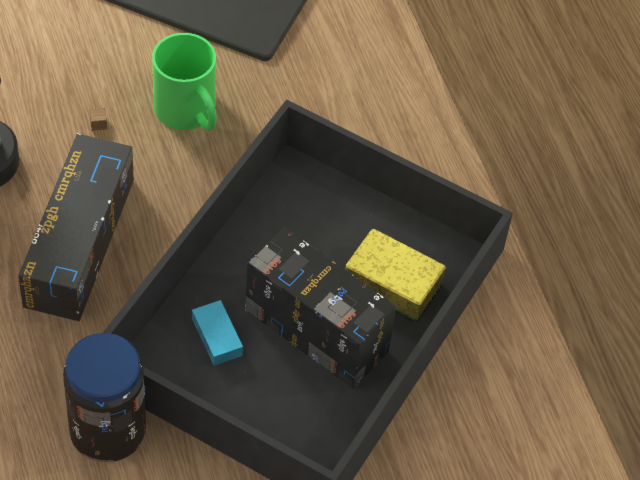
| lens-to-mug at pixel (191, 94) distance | 7.2 feet |
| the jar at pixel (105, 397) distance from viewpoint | 6.1 feet |
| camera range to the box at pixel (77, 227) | 6.8 feet |
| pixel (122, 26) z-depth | 7.6 feet |
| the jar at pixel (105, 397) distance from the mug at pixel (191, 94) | 1.5 feet |
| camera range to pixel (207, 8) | 7.7 feet |
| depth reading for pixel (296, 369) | 6.8 feet |
